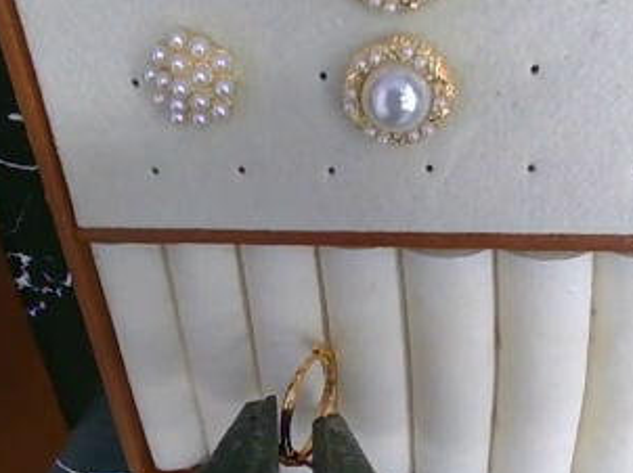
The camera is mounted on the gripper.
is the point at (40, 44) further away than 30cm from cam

no

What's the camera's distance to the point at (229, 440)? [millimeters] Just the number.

119

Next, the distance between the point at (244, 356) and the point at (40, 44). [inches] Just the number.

2.5

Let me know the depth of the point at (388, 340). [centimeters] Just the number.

14.3

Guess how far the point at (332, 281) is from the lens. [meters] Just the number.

0.139

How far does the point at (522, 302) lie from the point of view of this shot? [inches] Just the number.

5.2

